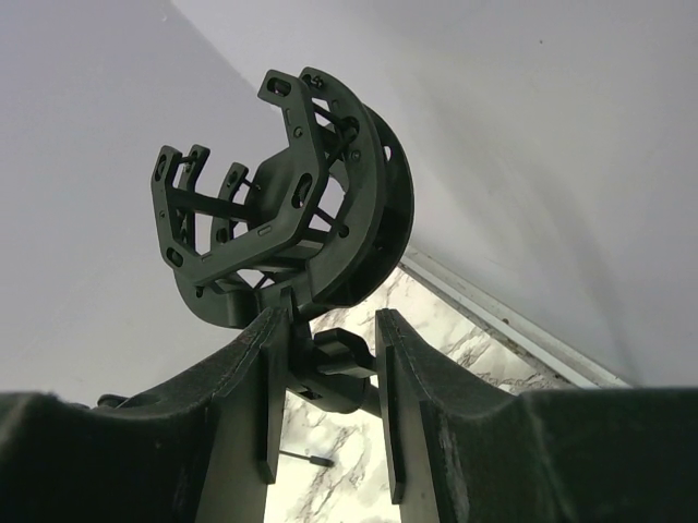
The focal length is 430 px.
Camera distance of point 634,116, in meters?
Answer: About 0.120 meters.
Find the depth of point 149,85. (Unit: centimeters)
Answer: About 40.3 centimeters.
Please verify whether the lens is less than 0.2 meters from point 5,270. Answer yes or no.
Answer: No.
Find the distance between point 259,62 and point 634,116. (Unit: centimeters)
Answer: About 31.6 centimeters.
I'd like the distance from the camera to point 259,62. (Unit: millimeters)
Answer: About 360 millimeters.
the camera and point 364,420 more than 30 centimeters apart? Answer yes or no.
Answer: Yes.
